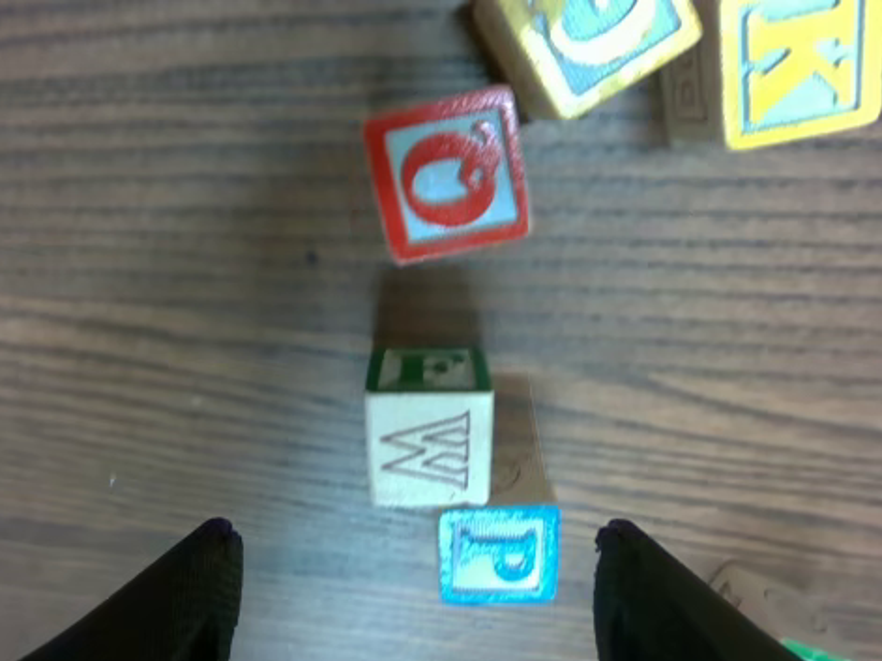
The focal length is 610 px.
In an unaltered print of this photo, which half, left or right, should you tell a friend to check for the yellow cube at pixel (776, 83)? right
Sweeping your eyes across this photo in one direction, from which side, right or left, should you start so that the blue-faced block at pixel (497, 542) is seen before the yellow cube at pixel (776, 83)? left
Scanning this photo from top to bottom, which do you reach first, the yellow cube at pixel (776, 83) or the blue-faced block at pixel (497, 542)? the yellow cube
